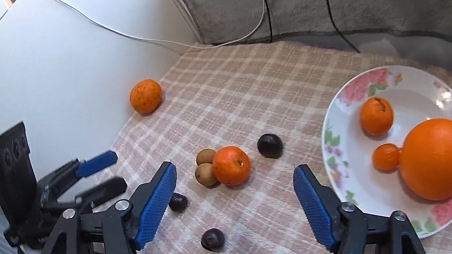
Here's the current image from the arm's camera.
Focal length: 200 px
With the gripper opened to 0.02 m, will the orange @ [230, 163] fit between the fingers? No.
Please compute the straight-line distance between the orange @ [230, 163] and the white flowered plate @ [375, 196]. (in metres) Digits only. 0.139
